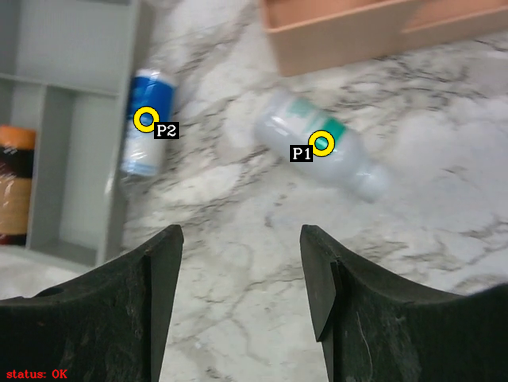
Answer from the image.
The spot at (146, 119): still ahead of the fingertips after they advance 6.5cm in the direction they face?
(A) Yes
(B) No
(A) Yes
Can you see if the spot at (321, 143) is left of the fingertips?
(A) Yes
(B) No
(B) No
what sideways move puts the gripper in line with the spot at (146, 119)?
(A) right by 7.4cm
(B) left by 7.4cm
(B) left by 7.4cm
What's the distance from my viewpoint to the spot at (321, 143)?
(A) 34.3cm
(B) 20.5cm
(B) 20.5cm
